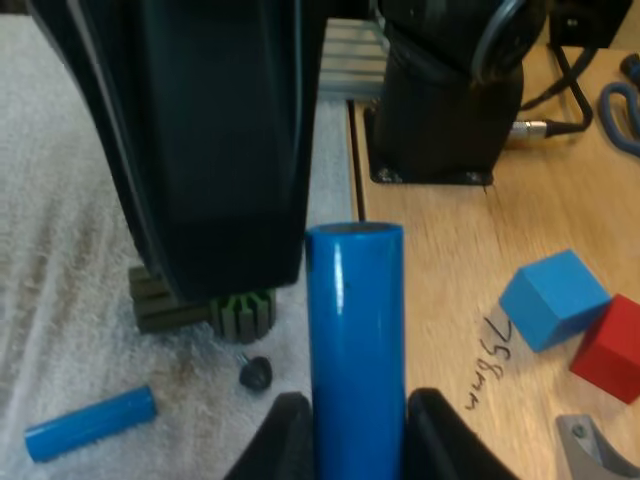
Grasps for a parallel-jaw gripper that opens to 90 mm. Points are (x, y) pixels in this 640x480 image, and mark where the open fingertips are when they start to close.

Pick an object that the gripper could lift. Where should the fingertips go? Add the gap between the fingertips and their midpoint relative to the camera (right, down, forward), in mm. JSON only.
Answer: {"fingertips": [[221, 381], [289, 378]], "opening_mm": 39, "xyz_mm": [-44, 74, 351]}

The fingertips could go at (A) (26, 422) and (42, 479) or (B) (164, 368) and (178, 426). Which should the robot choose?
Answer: A

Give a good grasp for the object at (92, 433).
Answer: [[86, 394], [103, 460]]

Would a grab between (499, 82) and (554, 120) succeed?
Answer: No

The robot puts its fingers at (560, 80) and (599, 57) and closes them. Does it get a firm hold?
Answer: No

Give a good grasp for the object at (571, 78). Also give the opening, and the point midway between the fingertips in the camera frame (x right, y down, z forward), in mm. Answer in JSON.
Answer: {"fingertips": [[548, 76], [579, 94]], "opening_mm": 32, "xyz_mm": [202, -145, 535]}

